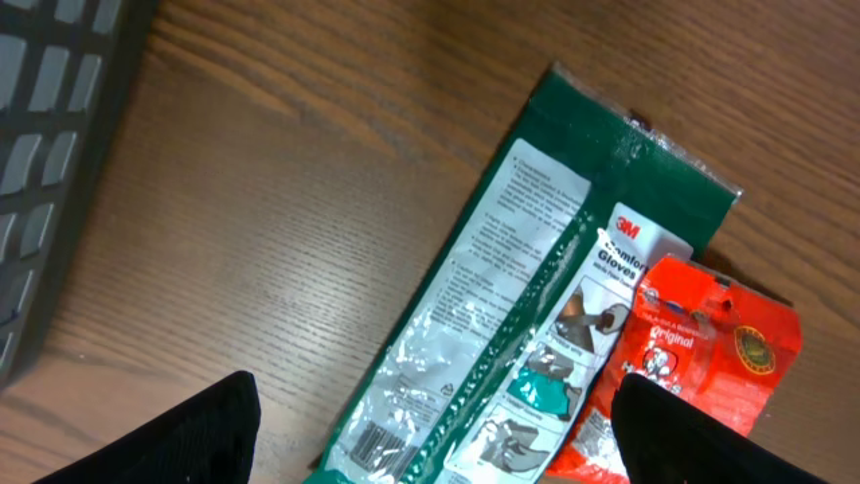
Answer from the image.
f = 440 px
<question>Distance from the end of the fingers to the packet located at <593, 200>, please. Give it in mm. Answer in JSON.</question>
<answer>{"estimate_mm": 190}</answer>
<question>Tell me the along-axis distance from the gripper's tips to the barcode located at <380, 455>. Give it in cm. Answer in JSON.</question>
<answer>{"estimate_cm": 12.0}</answer>
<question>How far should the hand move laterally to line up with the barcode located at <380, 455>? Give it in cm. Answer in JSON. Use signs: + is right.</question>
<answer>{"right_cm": -3.3}</answer>
